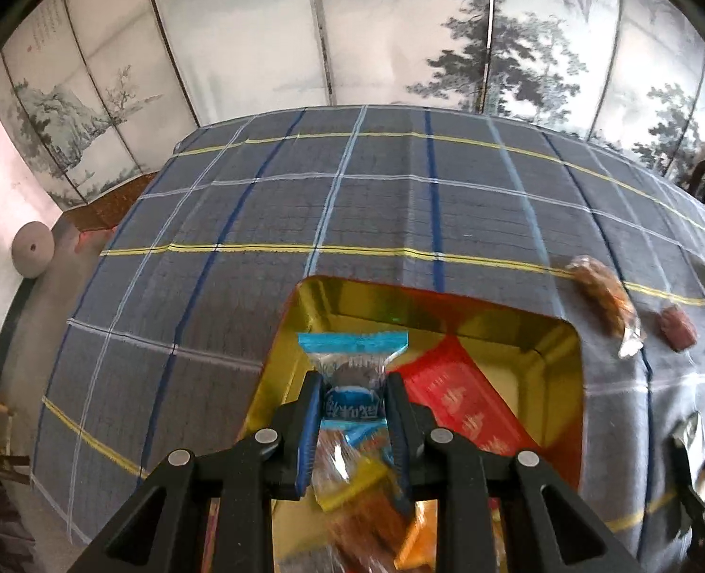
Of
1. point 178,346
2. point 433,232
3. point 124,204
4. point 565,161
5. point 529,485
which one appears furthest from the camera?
point 124,204

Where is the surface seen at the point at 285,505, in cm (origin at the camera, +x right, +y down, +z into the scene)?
(-4.3, 13.5, 14.0)

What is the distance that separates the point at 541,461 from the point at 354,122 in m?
0.455

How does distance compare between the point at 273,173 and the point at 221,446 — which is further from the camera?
the point at 273,173

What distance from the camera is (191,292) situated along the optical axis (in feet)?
0.792

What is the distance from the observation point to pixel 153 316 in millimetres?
231

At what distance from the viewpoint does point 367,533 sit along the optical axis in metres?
0.114

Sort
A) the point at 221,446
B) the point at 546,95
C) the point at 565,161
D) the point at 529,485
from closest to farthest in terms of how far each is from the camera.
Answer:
the point at 529,485, the point at 221,446, the point at 565,161, the point at 546,95

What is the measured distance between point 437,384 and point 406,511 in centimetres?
7.7

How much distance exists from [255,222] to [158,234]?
141 mm

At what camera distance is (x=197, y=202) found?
0.322 metres

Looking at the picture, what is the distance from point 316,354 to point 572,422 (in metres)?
0.149

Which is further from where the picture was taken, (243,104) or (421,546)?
(243,104)

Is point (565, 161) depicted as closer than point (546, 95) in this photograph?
Yes

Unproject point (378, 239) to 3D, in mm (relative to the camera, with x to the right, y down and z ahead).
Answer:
(22, -41, 254)

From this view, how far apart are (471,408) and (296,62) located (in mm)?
1015

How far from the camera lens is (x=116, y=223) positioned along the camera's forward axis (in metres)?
1.318

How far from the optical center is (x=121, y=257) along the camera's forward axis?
0.946 ft

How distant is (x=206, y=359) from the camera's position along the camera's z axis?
0.203m

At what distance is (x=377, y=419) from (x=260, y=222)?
236 millimetres

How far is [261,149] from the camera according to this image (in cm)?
37.7

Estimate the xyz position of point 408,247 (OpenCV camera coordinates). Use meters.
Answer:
(0.048, -0.034, 0.246)

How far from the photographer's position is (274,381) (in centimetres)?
15.4
